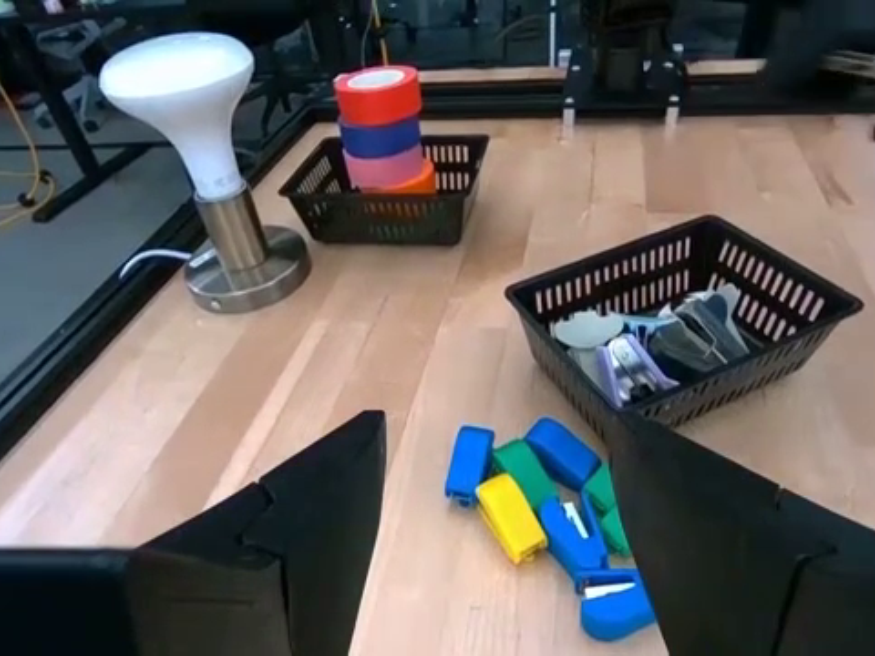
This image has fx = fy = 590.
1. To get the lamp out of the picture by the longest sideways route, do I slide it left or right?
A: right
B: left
A: right
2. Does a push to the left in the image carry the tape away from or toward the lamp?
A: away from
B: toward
B: toward
